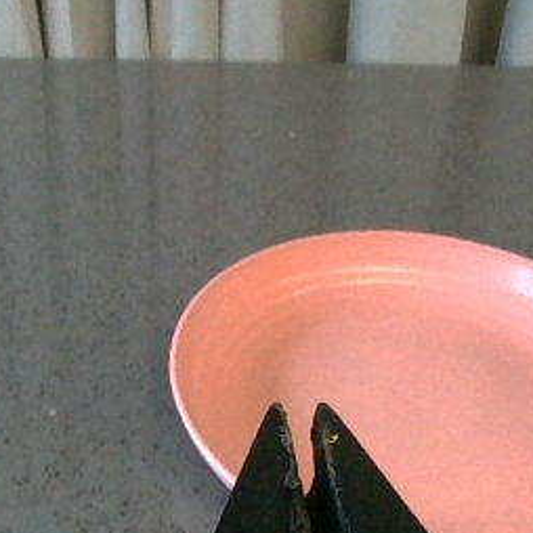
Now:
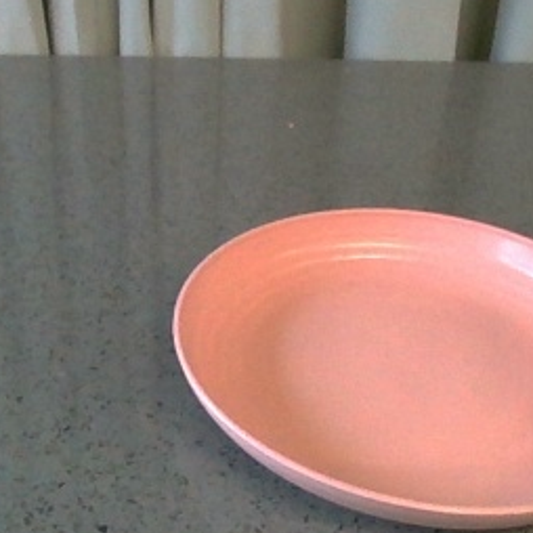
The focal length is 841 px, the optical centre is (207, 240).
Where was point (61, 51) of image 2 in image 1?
[56, 54]
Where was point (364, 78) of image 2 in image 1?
[367, 83]
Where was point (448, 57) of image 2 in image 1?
[453, 61]
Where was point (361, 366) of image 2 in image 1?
[367, 404]
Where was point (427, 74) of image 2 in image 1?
[432, 79]
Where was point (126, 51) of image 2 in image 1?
[123, 54]
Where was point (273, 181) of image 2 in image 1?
[274, 197]
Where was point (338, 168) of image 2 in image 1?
[341, 183]
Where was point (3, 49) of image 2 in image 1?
out of view
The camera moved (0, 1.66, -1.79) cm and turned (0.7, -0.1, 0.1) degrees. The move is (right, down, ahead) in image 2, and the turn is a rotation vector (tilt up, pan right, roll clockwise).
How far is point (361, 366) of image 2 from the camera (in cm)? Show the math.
In image 1: (367, 404)
Lens distortion: small
With the camera's turn undone = (367, 404) rotated by (-0.7, 0.1, -0.1) degrees = (369, 414)
Parallax in y = 414 - 366 = 48 px
Pixels from centre = 414 - 240 = 174 px
Depth = (focal length * move down - pixels from centre * move ahead) / parallax = (841 * 1.66 - 174 * (-1.79)) / 48 = (1396.06 - (-311.46)) / 48 = 1707.52 / 48 = 35.6 cm
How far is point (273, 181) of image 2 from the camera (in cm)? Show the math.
In image 1: (274, 197)
Lens distortion: small
With the camera's turn undone = (274, 197) rotated by (-0.7, 0.1, -0.1) degrees = (275, 207)
Parallax in y = 207 - 181 = 26 px
Pixels from centre = 207 - 240 = -33 px
Depth = (focal length * move down - pixels from centre * move ahead) / parallax = (841 * 1.66 - (-33) * (-1.79)) / 26 = (1396.06 - 59.07) / 26 = 1336.99 / 26 = 51.4 cm
